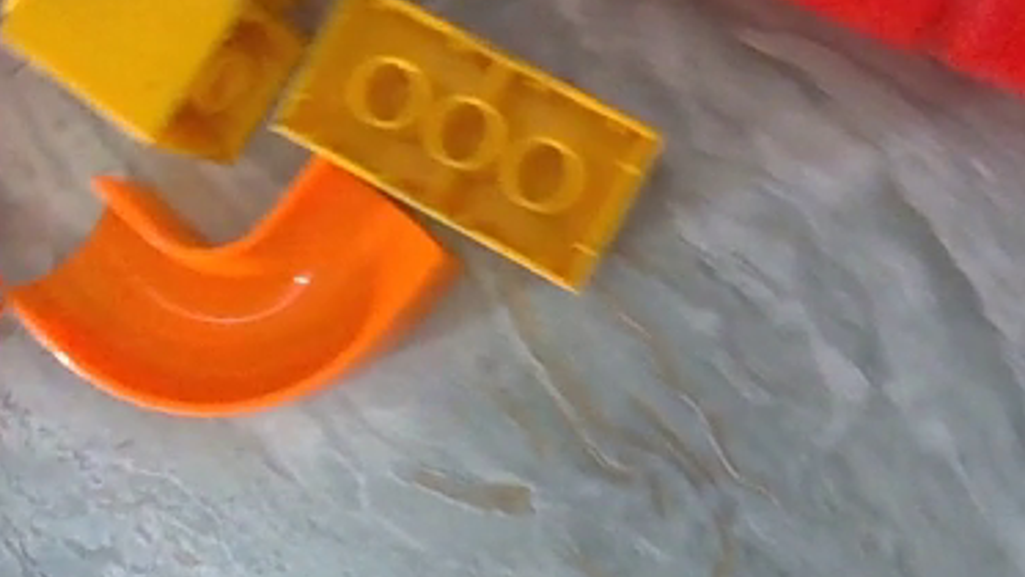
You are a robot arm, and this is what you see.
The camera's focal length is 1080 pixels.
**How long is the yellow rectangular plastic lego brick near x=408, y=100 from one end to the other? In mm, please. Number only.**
64

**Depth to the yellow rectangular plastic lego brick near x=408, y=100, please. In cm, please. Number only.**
19.5

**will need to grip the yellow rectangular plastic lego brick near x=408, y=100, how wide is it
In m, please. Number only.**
0.031

